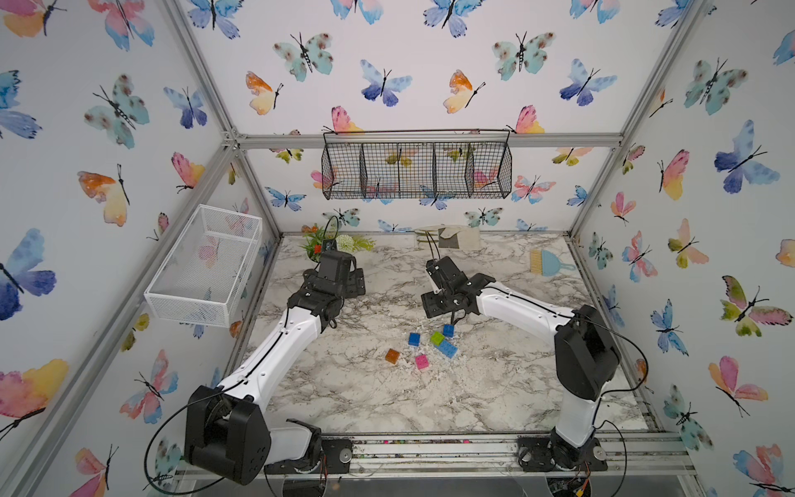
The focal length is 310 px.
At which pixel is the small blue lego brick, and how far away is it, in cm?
(413, 339), 93.3 cm
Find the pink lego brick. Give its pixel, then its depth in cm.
(421, 360), 88.9 cm
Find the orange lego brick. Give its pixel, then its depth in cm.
(392, 355), 90.0 cm
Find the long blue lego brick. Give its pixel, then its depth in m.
(446, 348), 0.921 m
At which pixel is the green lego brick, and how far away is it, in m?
(437, 338), 0.918 m
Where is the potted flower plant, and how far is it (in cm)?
(315, 236), 98.3 cm
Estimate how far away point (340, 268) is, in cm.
63.7
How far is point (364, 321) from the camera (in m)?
0.994
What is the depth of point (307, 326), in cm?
53.3
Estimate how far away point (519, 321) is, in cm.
56.7
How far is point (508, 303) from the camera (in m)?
0.587
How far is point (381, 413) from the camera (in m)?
0.821
